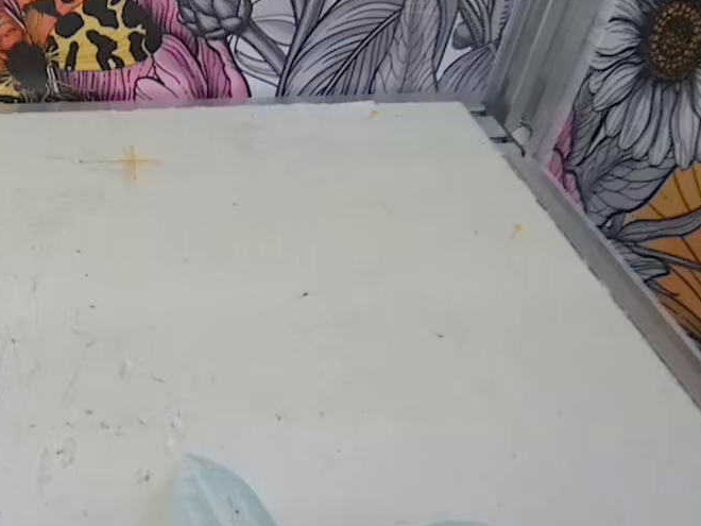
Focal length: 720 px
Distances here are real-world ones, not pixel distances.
The straight-line distance between the spot at x=50, y=467 and the spot at x=26, y=412 is 2.4 cm.
A straight line from the spot at x=699, y=492 to the spot at x=653, y=457 would be 1.6 cm long.
Measured from the camera, the spot at x=699, y=492 is 27.5 cm away.
The real-world distance between the spot at x=267, y=266 and the spot at x=164, y=82 is approximately 17.9 cm.
By my estimate, the spot at x=567, y=388 is 29.9 cm from the camera.
Looking at the spot at x=164, y=82 and the spot at x=653, y=457, the one further back is the spot at x=164, y=82.
For the spot at x=26, y=412 versus the spot at x=267, y=266, closer to the camera is the spot at x=26, y=412.
